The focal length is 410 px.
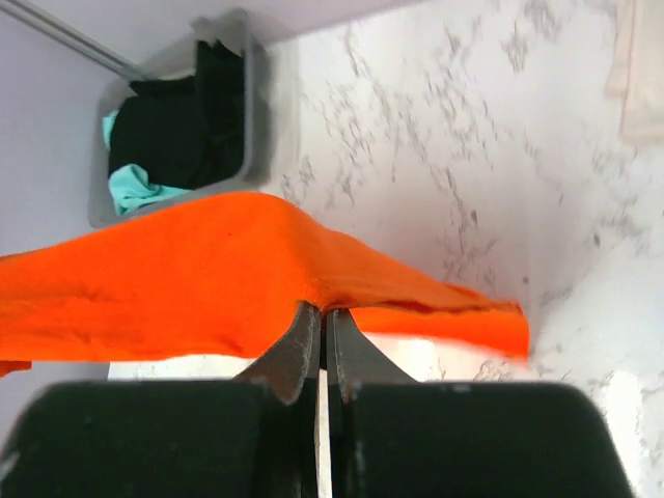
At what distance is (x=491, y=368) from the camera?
1.484 ft

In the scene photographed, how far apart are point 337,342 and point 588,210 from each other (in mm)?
431

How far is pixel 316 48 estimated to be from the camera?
0.67 metres

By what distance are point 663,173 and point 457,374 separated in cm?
29.6

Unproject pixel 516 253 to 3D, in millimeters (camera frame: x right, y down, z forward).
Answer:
(211, 4, 458)

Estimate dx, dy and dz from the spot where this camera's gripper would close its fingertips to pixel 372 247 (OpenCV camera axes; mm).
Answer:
(60, -24, 406)

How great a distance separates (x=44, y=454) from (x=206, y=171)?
72.7cm

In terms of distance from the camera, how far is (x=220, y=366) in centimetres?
66.5

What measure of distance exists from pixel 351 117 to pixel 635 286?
416 mm

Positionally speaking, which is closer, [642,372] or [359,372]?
[359,372]

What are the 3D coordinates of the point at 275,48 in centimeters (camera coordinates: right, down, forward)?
(-9.8, -36.0, 71.8)

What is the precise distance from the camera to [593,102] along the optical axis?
441mm

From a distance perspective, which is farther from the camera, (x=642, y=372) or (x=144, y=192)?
(x=144, y=192)

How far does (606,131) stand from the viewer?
0.43 meters

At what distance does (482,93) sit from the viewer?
508 mm

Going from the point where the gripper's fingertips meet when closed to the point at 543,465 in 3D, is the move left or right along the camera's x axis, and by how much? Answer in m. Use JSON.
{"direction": "right", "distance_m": 0.018}

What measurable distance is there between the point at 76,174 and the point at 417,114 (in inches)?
26.69

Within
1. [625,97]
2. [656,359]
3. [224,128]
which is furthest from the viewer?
[224,128]

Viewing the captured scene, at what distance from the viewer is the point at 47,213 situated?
765 mm

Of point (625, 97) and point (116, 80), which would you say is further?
point (116, 80)

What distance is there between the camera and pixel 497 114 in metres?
0.49

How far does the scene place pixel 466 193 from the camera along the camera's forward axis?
19.64 inches

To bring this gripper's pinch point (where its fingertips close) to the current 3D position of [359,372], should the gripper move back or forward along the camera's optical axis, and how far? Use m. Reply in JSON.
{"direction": "back", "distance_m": 0.068}

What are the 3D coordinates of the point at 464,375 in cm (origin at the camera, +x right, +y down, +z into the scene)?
(15.5, 14.4, 46.6)

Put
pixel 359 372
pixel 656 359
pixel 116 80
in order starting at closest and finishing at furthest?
pixel 359 372, pixel 656 359, pixel 116 80

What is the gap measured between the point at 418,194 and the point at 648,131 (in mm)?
245

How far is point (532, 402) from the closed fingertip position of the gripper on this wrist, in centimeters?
11.8
